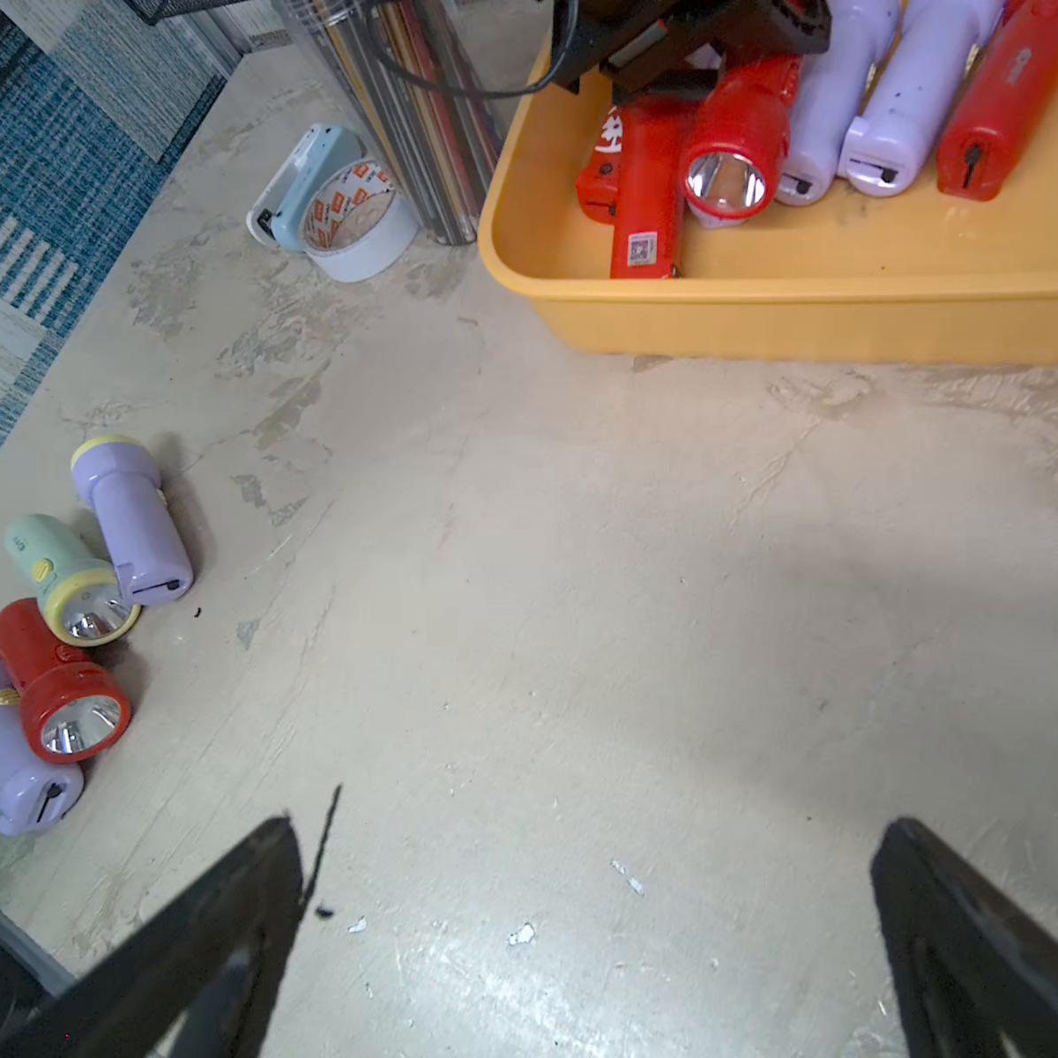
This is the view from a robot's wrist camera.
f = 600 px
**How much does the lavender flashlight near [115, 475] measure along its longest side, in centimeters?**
approximately 11.8 centimeters

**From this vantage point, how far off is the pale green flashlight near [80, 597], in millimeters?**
approximately 362 millimeters

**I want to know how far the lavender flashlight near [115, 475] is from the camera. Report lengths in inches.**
approximately 15.3 inches

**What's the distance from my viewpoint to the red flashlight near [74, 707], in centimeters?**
approximately 33.2 centimeters

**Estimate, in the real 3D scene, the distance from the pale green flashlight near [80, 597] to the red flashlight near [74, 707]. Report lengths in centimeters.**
approximately 6.6 centimeters

